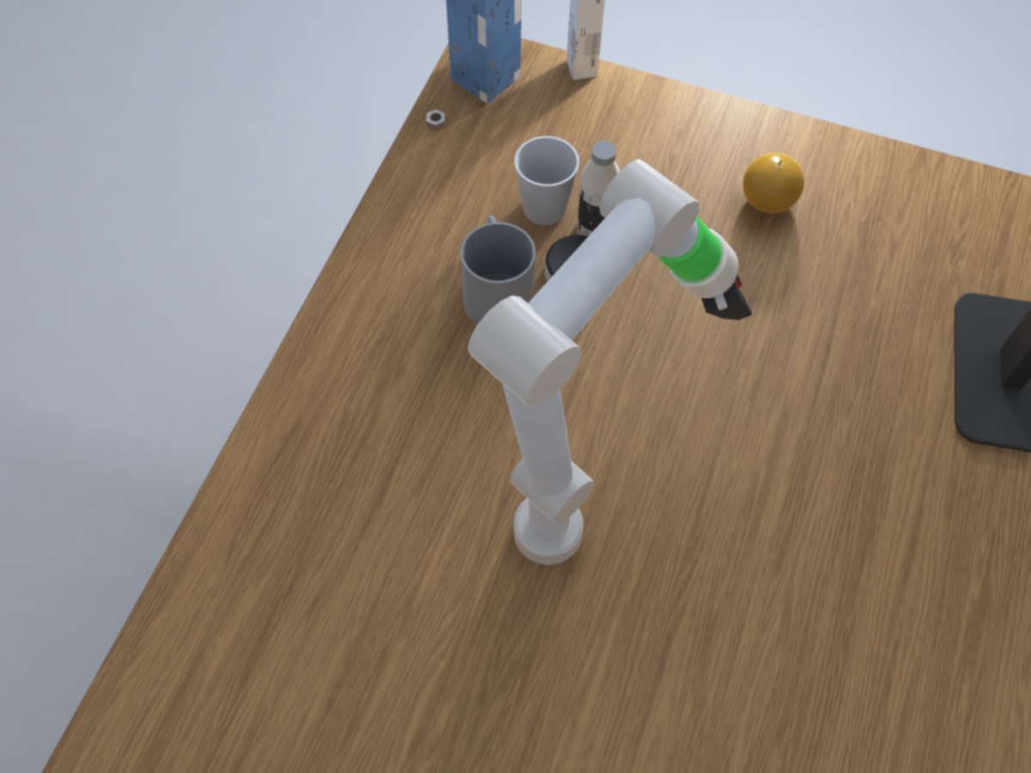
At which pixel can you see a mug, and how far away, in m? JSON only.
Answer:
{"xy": [496, 262], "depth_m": 1.445}

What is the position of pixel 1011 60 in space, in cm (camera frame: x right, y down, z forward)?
(113.4, -74.5, 253.4)

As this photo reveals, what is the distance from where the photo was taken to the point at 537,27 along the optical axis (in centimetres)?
257.7

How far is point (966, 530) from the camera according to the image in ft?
4.256

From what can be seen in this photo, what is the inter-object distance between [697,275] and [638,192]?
6.00 inches

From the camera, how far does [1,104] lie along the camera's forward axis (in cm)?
245.0

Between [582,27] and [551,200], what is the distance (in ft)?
0.928

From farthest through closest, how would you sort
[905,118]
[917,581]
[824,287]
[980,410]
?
[905,118] > [824,287] > [980,410] > [917,581]

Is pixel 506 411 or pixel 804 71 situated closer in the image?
pixel 506 411

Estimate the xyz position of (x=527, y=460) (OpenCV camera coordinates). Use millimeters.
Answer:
(11, 71, 1056)

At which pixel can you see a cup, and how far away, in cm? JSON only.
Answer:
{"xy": [546, 168], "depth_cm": 150.2}

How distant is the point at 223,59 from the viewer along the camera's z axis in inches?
99.21

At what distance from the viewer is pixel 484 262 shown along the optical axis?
143.9cm

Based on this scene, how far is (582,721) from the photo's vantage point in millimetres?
1187

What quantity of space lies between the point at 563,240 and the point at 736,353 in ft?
0.883

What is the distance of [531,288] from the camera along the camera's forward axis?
138.8 centimetres

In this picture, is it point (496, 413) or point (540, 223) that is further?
point (540, 223)

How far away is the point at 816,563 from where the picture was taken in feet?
4.187

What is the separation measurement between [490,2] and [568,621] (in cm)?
80.6
